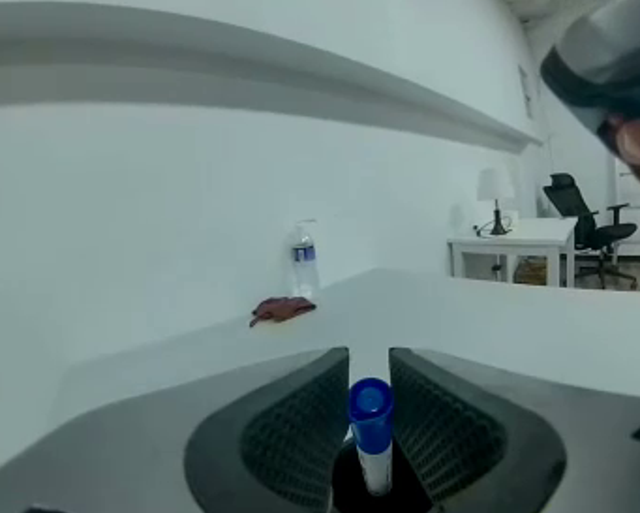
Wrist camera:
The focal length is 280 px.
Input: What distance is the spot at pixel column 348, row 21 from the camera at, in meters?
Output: approximately 0.602 m
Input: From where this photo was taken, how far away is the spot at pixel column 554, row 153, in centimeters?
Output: approximately 200.2 cm
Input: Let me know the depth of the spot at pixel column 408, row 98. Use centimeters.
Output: approximately 90.3 cm
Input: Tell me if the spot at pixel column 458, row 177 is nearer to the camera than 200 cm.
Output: yes
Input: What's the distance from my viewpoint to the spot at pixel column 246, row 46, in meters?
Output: approximately 0.520 m
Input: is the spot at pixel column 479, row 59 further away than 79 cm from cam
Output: yes
